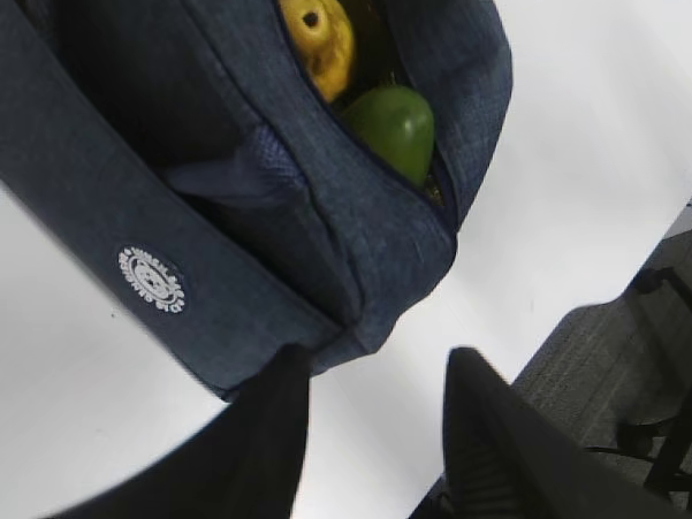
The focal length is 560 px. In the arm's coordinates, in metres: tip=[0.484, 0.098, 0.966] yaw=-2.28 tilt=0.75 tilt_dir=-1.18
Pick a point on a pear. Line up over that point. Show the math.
Pear: at (313, 25)
Where the gripper would land: (224, 383)
Offset right in the image ≈ 0.000 m
Offset up in the image ≈ 0.127 m
Image right, in the arm's axes = (cos(yaw), sin(yaw)) = (cos(-2.28), sin(-2.28)) = (-0.651, -0.759)
Image up, in the arm's axes = (-sin(yaw), cos(yaw)) = (0.759, -0.651)
Move = offset right · image right + offset up · image up = 0.000 · (-0.651, -0.759) + 0.127 · (0.759, -0.651) = (0.096, -0.083) m
New position = tip + move = (0.484, 0.098) + (0.096, -0.083) = (0.580, 0.015) m
Distance to move = √(0.096² + (-0.083)²) = 0.127 m
Lined up to begin with (within 0.02 m)? 0.127 ≥ 0.02, so no
